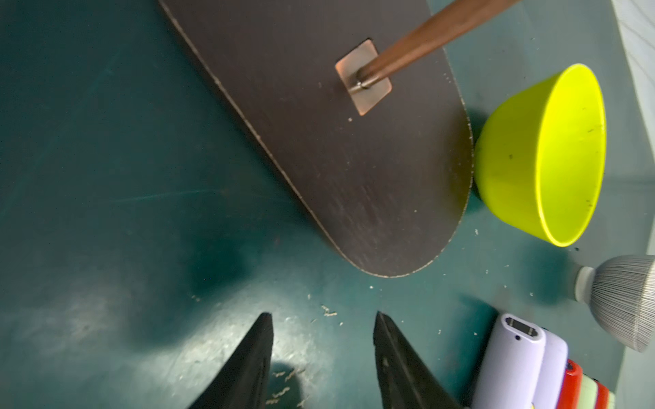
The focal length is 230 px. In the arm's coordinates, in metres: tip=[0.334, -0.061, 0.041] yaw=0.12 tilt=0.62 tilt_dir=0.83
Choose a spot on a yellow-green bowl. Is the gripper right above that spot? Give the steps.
Yellow-green bowl: at (540, 147)
Spot straight below the gripper: (296, 294)
Gap right in the image ≈ 0.131 m
Gap up in the image ≈ 0.074 m
Image right, in the arm's axes = (cos(yaw), sin(yaw)) = (cos(0.12), sin(0.12)) = (0.993, 0.120)
Image up, in the arm's axes = (-sin(yaw), cos(yaw)) = (-0.120, 0.993)
Move = gap right × image right + gap up × image up = 0.131 × (0.993, 0.120) + 0.074 × (-0.120, 0.993) = (0.121, 0.089) m
Goal = tip + move = (0.334, -0.061) + (0.121, 0.089) = (0.455, 0.028) m
Length of the move = √(0.121² + 0.089²) = 0.150 m
Lined up (within 0.02 m)? 0.150 ≥ 0.02, so no
